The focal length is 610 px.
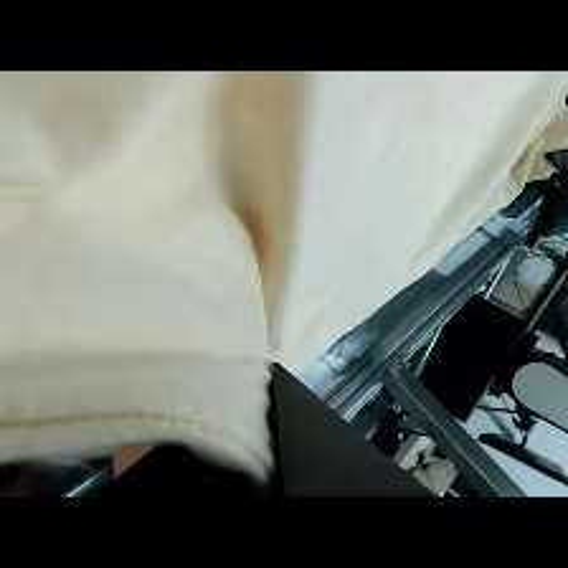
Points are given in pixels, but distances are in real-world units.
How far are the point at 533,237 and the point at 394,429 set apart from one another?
380mm

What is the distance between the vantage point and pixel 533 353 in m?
0.646

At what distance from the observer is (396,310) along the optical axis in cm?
55.9

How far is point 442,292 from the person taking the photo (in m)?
0.661

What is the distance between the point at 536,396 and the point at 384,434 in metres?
0.171

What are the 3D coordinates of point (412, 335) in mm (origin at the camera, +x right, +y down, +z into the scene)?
(146, 42, 605)

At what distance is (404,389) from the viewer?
0.545 m

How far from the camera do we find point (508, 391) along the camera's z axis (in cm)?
66.4

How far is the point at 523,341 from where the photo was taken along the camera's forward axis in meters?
0.666

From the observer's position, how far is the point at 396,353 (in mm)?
578

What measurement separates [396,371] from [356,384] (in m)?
0.047

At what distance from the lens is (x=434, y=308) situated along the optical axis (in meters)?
0.645

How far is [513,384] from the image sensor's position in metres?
0.653

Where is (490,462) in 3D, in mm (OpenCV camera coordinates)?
(189, 142, 510)

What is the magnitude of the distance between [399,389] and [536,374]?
0.607ft

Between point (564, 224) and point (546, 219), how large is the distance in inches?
0.92

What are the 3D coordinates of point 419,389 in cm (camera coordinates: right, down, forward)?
(14.0, 8.7, 55.3)
